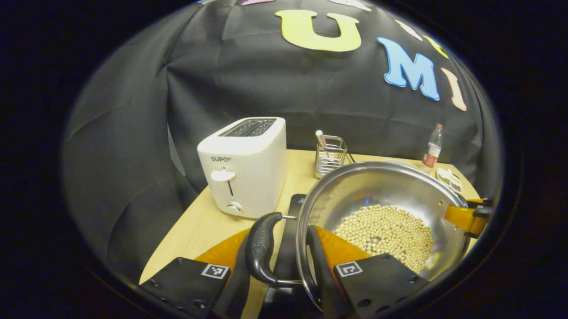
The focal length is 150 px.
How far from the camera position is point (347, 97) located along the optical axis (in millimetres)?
457

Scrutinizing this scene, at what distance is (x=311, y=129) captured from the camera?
21.27 inches

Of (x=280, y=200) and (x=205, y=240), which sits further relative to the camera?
(x=280, y=200)

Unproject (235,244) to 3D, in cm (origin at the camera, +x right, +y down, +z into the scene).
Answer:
(-3.9, 7.9, 9.7)

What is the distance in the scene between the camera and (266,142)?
8.99 inches

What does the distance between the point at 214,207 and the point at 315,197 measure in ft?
0.899

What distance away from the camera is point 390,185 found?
0.734 ft

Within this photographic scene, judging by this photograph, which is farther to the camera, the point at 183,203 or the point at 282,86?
the point at 183,203

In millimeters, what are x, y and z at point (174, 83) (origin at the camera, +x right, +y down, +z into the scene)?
(-480, -395, 433)

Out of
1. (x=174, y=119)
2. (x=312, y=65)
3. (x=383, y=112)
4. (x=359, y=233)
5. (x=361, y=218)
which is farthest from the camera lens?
(x=174, y=119)

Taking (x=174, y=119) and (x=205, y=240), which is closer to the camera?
(x=205, y=240)

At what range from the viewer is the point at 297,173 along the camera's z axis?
1.454ft

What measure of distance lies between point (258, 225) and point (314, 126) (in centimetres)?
48.2

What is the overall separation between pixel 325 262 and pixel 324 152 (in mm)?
383

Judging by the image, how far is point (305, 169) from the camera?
45.9cm

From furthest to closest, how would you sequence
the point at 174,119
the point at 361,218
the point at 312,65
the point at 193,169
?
the point at 193,169
the point at 174,119
the point at 312,65
the point at 361,218

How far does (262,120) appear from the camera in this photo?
1.169ft

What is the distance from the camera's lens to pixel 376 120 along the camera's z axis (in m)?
0.483

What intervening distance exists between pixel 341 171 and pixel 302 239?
133 millimetres

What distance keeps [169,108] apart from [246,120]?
1.595 ft

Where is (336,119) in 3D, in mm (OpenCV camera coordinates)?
(198, -172, 507)

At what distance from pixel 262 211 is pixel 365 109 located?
0.527m

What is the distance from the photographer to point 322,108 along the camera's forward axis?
1.619 feet
